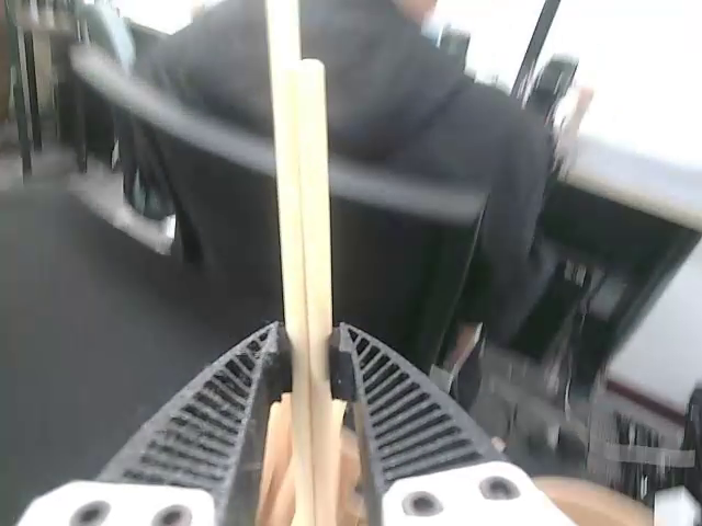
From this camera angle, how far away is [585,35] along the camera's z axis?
127.7 cm

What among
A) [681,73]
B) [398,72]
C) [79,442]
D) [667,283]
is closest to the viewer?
[79,442]

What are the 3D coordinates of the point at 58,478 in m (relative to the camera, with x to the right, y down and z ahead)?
(-0.169, 0.131, 0.294)

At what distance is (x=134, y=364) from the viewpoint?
0.38 m

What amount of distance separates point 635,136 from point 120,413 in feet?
4.86

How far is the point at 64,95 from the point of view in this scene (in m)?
1.75

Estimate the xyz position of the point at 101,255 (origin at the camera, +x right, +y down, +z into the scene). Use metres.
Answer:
(-0.228, 0.000, 0.468)

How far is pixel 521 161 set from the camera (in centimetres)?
46.5

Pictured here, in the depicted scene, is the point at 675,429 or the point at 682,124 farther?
the point at 675,429

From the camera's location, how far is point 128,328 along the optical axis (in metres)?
0.40

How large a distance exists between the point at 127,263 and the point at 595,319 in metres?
1.64

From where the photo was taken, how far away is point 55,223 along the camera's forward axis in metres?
0.49

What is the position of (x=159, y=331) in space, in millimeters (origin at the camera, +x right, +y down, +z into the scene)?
(-151, 62, 407)

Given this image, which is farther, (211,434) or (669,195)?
(669,195)

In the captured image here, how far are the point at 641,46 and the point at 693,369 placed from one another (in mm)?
1071

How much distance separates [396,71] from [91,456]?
14.84 inches

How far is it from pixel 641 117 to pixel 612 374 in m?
1.00

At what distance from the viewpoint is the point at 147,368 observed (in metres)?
0.37

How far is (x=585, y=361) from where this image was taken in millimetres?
1807

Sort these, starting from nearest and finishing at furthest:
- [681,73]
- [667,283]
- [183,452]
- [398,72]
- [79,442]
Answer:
1. [183,452]
2. [79,442]
3. [398,72]
4. [681,73]
5. [667,283]

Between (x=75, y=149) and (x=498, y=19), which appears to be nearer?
(x=498, y=19)

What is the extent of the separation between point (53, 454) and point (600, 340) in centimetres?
180.3

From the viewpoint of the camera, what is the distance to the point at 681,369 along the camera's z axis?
168.9 cm
